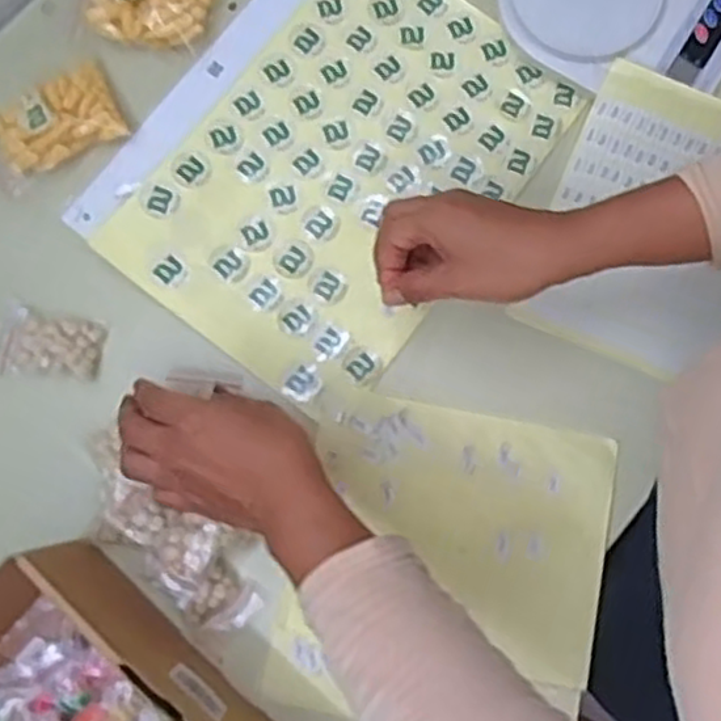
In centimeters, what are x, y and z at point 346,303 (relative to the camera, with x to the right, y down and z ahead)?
(-0.9, -4.4, 63.2)

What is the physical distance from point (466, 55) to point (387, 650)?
1.430 ft

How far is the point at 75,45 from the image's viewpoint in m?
0.679

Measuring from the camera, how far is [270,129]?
0.648 meters

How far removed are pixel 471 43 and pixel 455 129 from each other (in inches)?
2.79

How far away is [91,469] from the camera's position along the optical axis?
62.4 centimetres

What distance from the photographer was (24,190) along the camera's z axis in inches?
25.55

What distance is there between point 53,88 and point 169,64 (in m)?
0.089

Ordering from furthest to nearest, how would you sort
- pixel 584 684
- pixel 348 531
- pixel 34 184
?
pixel 34 184, pixel 584 684, pixel 348 531

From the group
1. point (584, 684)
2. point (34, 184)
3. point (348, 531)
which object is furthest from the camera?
point (34, 184)

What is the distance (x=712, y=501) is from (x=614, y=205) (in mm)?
225

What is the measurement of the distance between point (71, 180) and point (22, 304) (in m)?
0.098

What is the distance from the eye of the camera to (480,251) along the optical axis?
1.632 feet

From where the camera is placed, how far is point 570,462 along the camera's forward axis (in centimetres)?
60.8

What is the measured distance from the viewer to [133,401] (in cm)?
57.1

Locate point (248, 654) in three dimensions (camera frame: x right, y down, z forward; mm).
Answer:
(-73, 196, 624)

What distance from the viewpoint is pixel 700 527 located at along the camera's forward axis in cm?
29.8

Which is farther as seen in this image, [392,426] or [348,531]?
[392,426]

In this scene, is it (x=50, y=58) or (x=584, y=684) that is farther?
(x=50, y=58)

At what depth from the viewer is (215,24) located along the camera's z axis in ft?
2.146

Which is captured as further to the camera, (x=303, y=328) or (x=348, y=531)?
(x=303, y=328)

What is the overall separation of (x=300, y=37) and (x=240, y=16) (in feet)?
0.168

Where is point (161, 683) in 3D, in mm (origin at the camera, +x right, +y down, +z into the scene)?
(-114, 186, 546)
